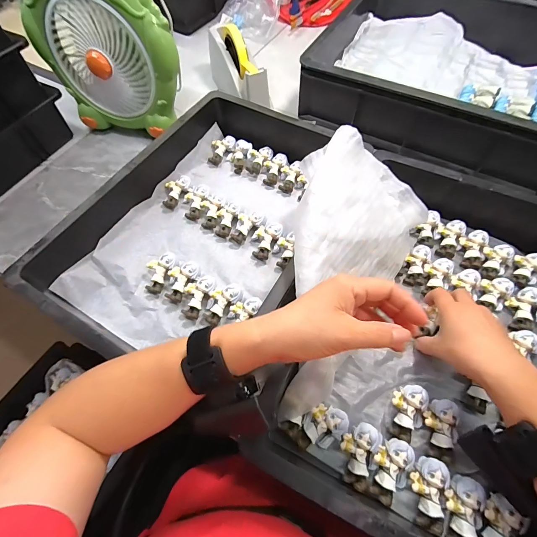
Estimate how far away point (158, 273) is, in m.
0.434
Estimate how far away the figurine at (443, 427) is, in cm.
34.9
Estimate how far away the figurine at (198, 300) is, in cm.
43.0
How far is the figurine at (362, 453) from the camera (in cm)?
32.7
